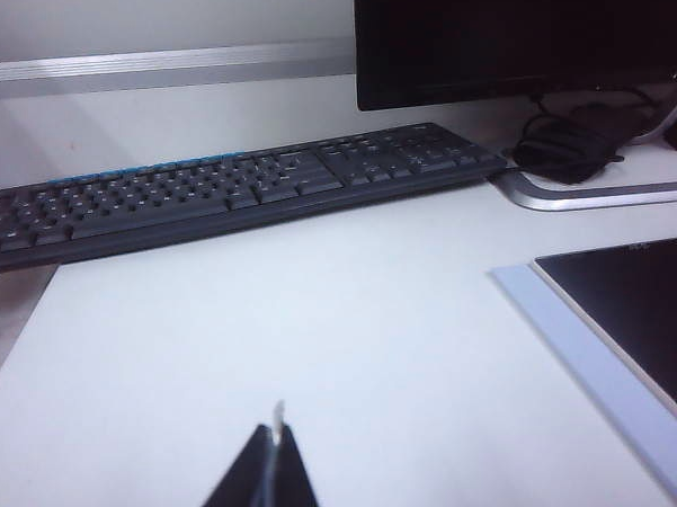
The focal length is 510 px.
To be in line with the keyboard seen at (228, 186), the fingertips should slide 7 cm left.
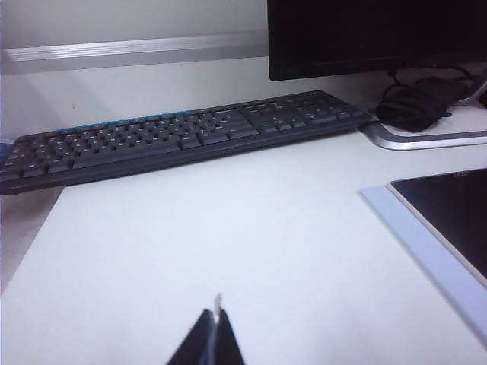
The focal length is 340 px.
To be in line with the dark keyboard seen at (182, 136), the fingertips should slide 7 cm left.
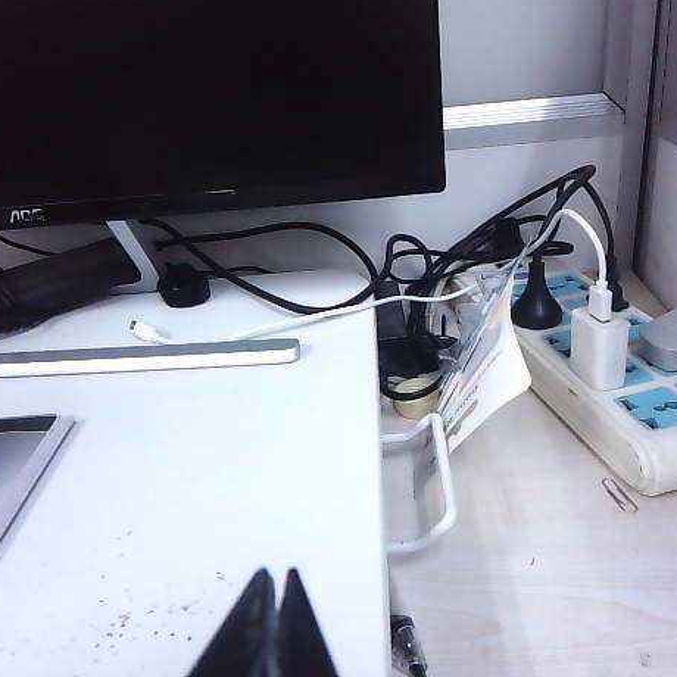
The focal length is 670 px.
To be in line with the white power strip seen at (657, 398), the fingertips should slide 18 cm right.
